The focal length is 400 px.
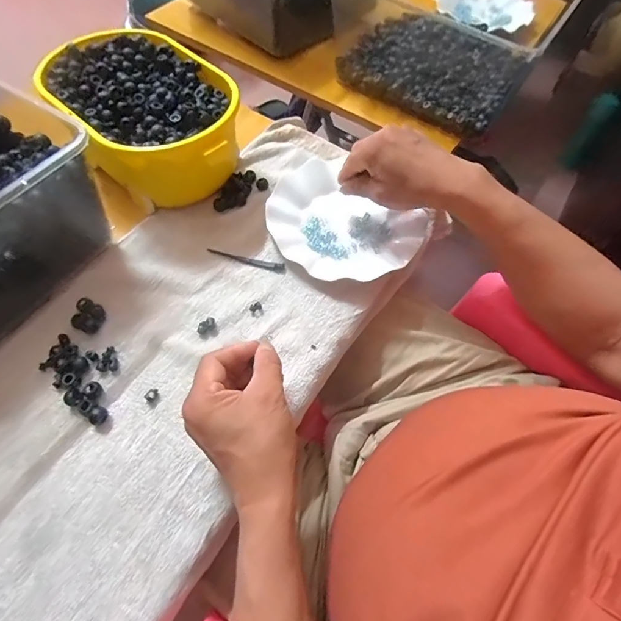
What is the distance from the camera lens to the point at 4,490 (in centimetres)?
33.7

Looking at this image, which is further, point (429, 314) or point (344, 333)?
point (429, 314)

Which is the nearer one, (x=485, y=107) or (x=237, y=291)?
(x=237, y=291)

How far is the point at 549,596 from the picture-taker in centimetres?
20.4

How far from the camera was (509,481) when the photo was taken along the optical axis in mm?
255

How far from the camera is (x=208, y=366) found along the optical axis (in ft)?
1.008

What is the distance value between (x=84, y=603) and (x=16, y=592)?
2.11 inches

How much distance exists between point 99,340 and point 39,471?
124 mm

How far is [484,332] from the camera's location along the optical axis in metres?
0.460

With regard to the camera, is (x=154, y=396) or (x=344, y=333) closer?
(x=154, y=396)

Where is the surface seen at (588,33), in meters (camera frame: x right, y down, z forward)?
(0.939, -0.935, 1.342)

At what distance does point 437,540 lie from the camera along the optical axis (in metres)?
0.253

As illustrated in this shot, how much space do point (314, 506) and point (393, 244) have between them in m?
0.298

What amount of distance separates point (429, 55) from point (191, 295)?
52.4 centimetres

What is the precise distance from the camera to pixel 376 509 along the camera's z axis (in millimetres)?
304

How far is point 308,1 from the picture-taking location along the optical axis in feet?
2.011

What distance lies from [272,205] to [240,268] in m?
0.085

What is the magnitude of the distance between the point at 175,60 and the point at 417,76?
350 mm

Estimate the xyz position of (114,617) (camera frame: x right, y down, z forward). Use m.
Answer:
(-0.145, 0.227, 0.295)

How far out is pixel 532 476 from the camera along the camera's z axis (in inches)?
9.82

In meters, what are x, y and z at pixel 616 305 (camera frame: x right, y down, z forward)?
(0.293, -0.005, 0.380)

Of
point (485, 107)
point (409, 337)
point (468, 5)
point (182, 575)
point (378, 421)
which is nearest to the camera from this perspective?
point (182, 575)

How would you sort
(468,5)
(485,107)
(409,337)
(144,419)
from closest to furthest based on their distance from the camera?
(144,419) < (409,337) < (485,107) < (468,5)
